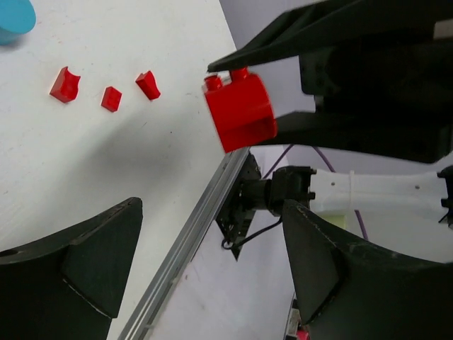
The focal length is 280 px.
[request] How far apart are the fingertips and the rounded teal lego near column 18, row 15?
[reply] 21.8 cm.
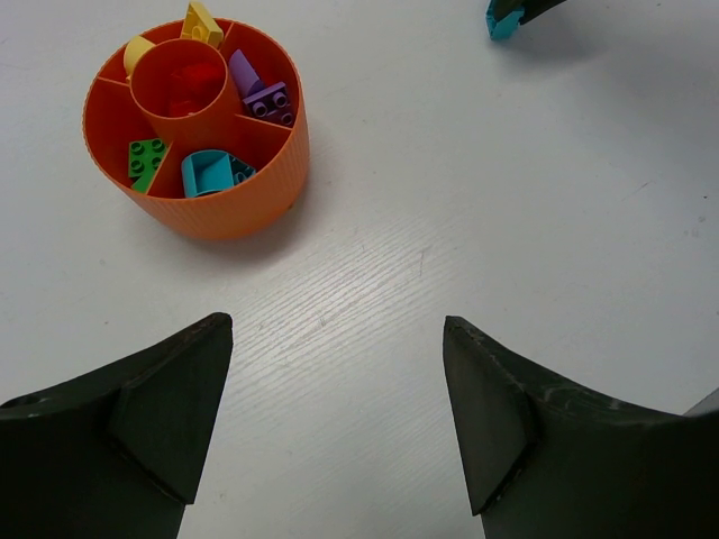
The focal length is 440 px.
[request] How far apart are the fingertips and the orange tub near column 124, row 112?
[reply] 28.2 cm.
